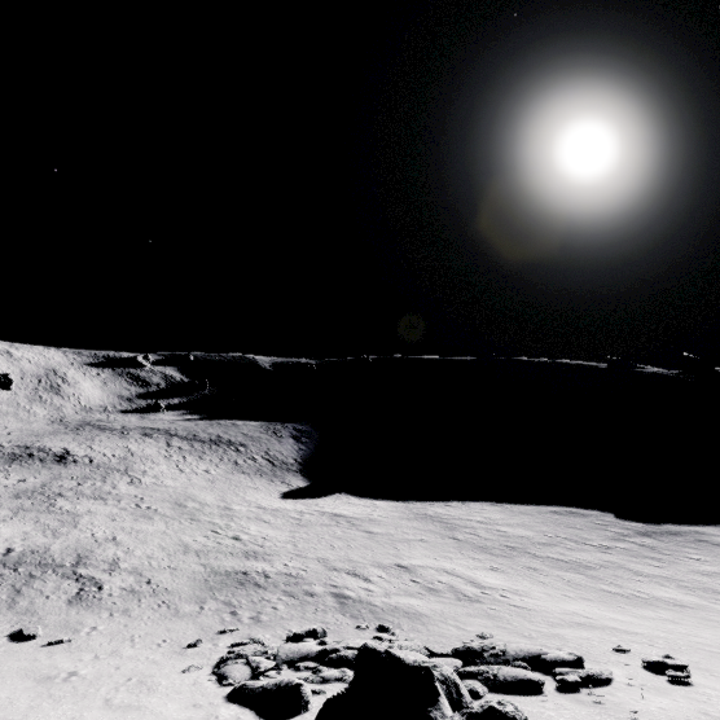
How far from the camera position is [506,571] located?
24.3 metres

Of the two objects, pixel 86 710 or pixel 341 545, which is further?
pixel 341 545

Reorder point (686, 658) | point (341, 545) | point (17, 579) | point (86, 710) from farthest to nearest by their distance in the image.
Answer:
point (341, 545) → point (17, 579) → point (686, 658) → point (86, 710)

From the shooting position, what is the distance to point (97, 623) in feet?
50.6

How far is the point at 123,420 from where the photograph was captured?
7673 centimetres

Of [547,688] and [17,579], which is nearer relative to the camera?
[547,688]

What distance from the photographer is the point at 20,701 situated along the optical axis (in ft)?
30.5

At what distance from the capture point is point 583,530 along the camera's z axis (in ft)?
118

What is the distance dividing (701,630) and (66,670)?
77.6ft

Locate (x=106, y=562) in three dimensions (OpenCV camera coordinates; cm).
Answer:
(-1374, 1116, 2216)

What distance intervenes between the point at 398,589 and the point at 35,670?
47.9 feet

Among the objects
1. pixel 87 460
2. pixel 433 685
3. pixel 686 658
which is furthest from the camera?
pixel 87 460

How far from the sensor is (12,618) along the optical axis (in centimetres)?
1559

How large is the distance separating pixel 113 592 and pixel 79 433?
51945 mm

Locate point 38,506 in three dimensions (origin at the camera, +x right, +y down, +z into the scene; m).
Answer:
(-24.49, 11.41, 31.31)

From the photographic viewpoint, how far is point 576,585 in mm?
22777

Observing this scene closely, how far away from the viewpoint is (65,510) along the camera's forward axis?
30.9 meters

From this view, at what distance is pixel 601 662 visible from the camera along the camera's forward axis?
37.0 feet

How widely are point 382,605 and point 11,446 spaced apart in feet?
178

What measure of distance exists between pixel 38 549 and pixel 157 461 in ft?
93.9

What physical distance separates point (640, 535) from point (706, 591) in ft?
40.8

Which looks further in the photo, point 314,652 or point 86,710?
point 314,652

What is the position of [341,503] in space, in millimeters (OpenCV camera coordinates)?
(-2123, 16625, 46512)
